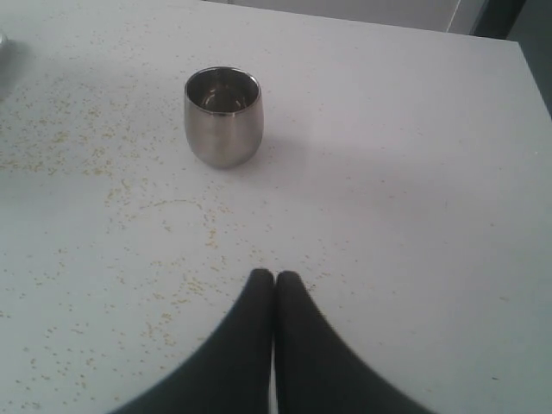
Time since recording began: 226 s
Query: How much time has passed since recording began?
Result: 226 seconds have passed since recording began.
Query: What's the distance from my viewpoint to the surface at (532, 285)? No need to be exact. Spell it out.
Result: Three hundred fifty-one millimetres
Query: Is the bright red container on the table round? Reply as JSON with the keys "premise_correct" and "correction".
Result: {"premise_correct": false, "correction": "The round container on the table is silver, not bright red."}
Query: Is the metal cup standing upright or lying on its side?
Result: Standing upright
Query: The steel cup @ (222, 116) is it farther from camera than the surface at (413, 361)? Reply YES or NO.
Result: YES
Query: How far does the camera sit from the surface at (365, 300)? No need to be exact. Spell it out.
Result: Three hundred thirty-four millimetres
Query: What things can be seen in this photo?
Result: A metal cup stands on a white tabletop with small brownish specks, and the dark gripper tips are at the bottom edge.
